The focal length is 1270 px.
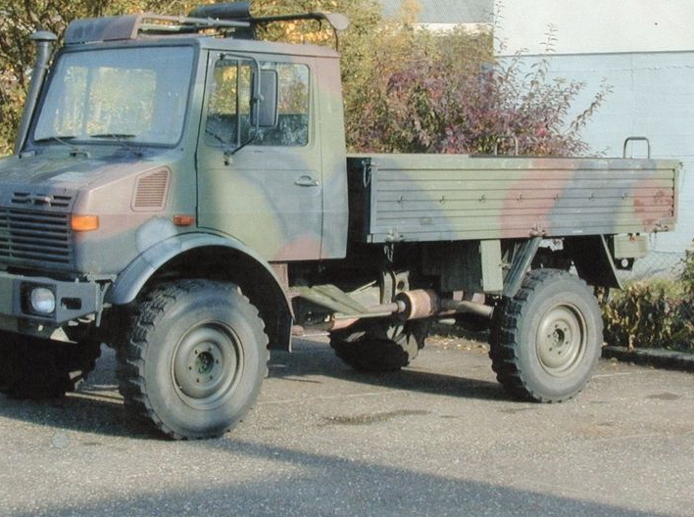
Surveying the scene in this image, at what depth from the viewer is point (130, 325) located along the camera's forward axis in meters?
7.53

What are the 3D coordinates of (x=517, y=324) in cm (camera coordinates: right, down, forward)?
(122, 48, 918)

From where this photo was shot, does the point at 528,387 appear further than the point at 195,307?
Yes

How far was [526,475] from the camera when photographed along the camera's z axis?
6.98 metres

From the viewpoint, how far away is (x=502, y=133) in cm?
1313

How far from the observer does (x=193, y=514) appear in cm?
606

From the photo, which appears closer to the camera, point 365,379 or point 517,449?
point 517,449

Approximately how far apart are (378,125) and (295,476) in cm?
758

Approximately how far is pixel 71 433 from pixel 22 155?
6.34 feet

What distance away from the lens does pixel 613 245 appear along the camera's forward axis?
1006cm

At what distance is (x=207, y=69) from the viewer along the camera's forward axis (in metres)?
7.81

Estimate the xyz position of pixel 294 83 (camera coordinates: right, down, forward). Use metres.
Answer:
(-0.34, -1.14, 8.25)

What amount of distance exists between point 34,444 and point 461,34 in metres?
12.6

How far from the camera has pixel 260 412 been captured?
866cm

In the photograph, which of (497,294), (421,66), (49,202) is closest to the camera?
(49,202)

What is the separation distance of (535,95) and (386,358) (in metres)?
4.59

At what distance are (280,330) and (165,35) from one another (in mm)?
2231

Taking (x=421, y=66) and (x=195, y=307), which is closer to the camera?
(x=195, y=307)

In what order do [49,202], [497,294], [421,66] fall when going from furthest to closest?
1. [421,66]
2. [497,294]
3. [49,202]

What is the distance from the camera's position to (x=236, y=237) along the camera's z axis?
25.8 feet

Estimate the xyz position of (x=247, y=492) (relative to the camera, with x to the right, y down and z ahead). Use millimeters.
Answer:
(-508, 1192, 6490)

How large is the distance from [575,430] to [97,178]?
137 inches

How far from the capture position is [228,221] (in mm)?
7825
